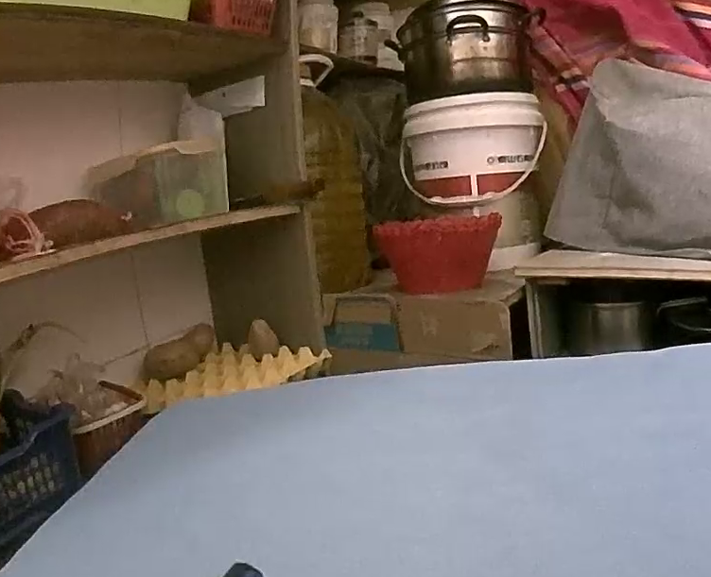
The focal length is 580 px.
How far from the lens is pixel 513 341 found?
991mm

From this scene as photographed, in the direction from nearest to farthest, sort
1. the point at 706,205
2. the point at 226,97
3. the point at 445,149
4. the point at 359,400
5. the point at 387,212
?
1. the point at 359,400
2. the point at 706,205
3. the point at 226,97
4. the point at 445,149
5. the point at 387,212

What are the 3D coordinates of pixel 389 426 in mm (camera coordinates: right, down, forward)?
(30, 127, 528)

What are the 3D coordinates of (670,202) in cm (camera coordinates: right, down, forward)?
(53.4, -16.8, 90.3)

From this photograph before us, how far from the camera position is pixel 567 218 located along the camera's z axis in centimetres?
111.6

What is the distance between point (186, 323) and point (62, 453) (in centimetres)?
51.3

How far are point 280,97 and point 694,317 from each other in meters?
0.826

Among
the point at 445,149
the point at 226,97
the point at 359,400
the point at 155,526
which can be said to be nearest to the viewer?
the point at 155,526

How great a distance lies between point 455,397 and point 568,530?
0.257 metres

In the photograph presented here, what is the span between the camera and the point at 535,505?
1.158ft

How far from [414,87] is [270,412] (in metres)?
0.826

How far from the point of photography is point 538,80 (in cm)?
127.2

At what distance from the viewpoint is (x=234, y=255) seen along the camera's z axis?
1.107 metres

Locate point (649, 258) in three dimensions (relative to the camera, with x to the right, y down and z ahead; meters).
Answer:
(0.514, -0.067, 0.944)

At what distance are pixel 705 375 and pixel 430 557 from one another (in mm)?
380

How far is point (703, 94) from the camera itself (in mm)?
847

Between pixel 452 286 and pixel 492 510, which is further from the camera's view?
pixel 452 286

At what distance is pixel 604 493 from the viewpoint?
349 millimetres

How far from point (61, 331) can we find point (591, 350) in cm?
92.7

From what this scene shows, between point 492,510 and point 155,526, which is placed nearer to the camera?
point 492,510

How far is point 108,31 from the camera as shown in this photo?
2.246 ft

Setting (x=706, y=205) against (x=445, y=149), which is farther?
(x=445, y=149)

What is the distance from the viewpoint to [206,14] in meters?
0.839
